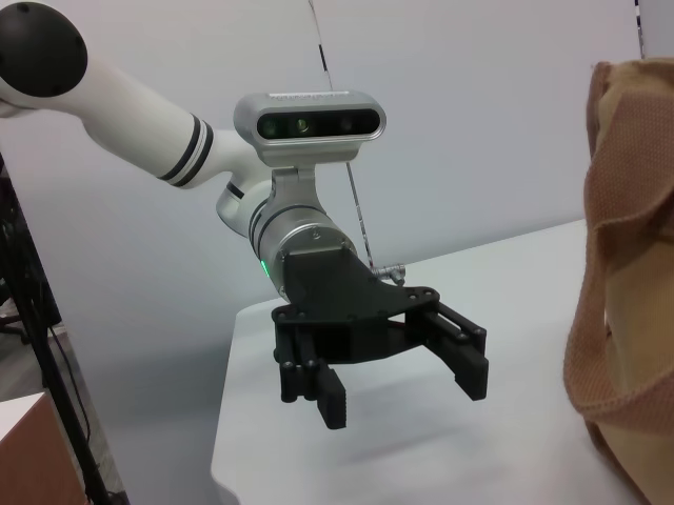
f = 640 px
Query: Which lies at a shorter distance from the camera: the point at (378, 36) or the point at (520, 320)?
Result: The point at (520, 320)
Query: I'm trying to tell which is farther from the camera, the point at (474, 270) or the point at (274, 382).
Result: The point at (474, 270)
Query: What's the depth of the point at (632, 18) in this frame, in inches? Round it. Don't use digits.
Result: Thirty-two inches
Query: Can you estimate how far the point at (474, 270) is from the point at (274, 382), in inches? Round it. Don't use digits.
Result: Twelve inches
Query: How far does the point at (632, 18) sit from the point at (586, 80), in inches? Round it. Don't use digits.
Result: Four inches
